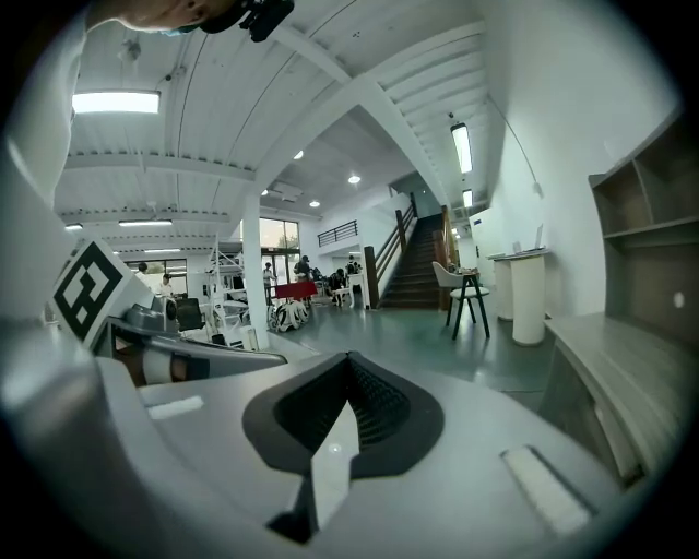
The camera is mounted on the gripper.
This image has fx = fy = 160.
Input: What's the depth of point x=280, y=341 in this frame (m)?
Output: It's 2.095 metres away.
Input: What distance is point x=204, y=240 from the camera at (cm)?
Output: 369.4 centimetres or so.
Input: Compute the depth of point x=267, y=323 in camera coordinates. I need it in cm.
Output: Estimated at 242.0 centimetres.
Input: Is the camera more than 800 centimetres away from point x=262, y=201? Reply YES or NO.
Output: NO
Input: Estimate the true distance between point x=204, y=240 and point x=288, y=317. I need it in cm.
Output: ~377.4 centimetres
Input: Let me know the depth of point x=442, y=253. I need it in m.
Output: Around 2.282 metres.
